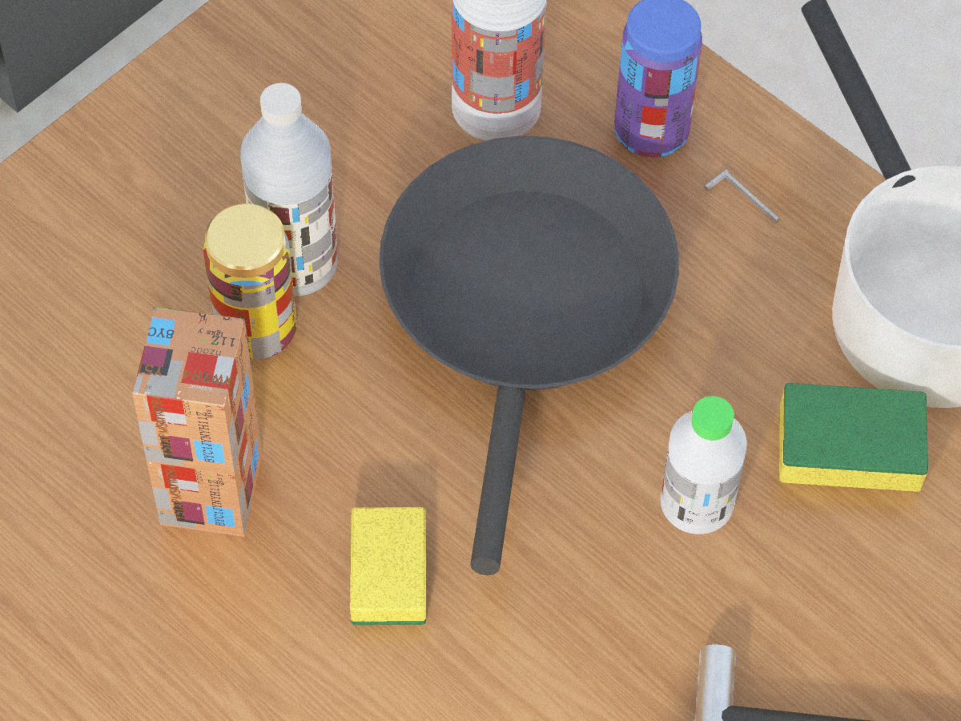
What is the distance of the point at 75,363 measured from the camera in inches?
79.45

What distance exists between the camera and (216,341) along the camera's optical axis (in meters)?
1.792

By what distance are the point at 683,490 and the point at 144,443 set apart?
403 millimetres

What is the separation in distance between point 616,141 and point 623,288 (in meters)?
0.150

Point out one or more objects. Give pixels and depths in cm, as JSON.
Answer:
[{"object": "hex key", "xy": [743, 191], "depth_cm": 210.5}, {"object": "jar", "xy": [251, 275], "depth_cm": 191.4}]

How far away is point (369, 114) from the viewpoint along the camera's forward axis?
2.146 metres

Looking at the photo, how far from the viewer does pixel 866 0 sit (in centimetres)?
338.7

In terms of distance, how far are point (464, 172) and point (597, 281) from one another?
0.143m

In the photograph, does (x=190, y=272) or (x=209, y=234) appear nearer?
(x=209, y=234)

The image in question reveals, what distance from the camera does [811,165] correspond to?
2.124m

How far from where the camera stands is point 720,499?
74.90 inches

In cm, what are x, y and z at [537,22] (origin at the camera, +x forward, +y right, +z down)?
(201.9, 4.6, -26.9)

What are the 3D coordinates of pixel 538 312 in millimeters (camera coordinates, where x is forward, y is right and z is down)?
(2043, 47, -39)

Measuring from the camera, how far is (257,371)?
201.6 centimetres

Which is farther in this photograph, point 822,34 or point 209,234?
point 822,34

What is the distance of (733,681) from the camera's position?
186.9 cm

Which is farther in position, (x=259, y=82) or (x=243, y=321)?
(x=259, y=82)

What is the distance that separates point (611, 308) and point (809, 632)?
1.039 ft
